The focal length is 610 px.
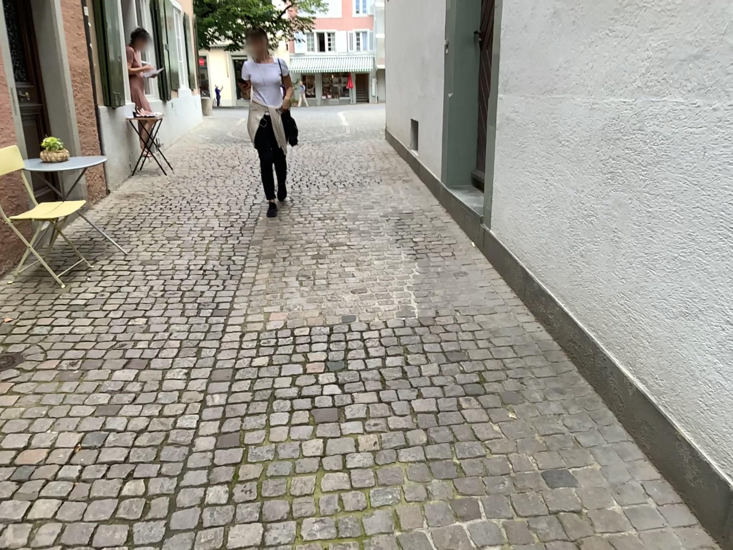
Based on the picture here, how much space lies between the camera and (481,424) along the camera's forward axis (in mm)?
2379

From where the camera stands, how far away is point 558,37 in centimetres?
284

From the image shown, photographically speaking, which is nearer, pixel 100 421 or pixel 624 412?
pixel 624 412

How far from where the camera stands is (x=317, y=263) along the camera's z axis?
4371 mm

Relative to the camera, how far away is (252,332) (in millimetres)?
3277

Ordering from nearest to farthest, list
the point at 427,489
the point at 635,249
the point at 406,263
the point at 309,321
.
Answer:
the point at 427,489 → the point at 635,249 → the point at 309,321 → the point at 406,263

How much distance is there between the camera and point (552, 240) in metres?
2.95

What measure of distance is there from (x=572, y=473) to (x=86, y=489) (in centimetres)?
165

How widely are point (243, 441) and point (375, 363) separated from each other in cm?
78

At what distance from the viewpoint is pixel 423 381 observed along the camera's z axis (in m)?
2.71

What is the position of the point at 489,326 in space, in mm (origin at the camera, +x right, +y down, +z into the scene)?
(687, 272, 3240)

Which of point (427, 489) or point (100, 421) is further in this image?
point (100, 421)

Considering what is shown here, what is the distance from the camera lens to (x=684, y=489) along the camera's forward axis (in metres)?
1.88

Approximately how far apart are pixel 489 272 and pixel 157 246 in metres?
2.54

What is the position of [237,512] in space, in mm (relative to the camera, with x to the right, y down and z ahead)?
(-397, 767, 1969)

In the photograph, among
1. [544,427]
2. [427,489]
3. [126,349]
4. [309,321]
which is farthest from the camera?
[309,321]

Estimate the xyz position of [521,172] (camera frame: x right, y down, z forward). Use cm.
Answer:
(90, -58, 341)

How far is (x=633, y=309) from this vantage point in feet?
7.18

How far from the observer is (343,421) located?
7.98 feet

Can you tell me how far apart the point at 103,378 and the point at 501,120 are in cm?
270

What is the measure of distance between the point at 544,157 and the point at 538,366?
3.40 ft

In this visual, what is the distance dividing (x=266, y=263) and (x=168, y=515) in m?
2.56

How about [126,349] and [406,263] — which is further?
[406,263]
